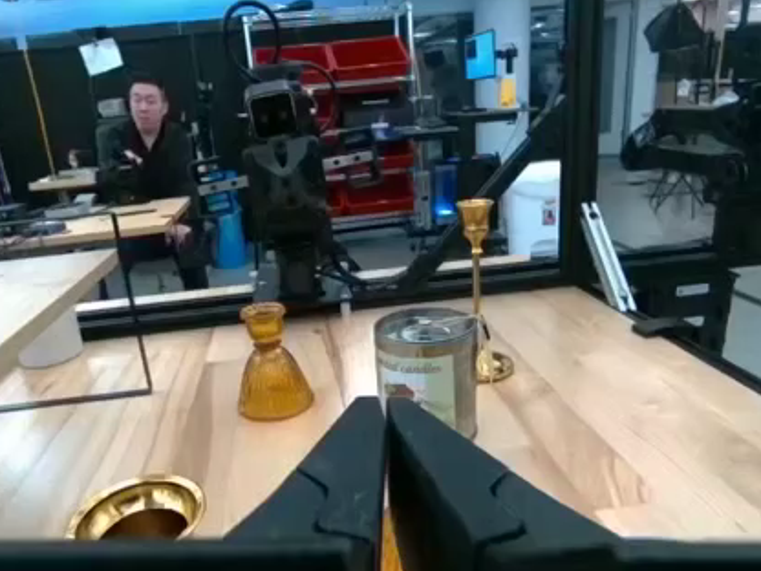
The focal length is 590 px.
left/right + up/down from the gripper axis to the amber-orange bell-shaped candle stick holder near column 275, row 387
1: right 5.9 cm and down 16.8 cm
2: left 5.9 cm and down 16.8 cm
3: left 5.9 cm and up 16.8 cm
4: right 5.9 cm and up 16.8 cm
2: left 5.9 cm and down 16.8 cm
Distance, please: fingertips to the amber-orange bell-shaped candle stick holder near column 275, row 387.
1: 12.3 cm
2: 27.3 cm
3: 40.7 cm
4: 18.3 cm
3: 40.7 cm
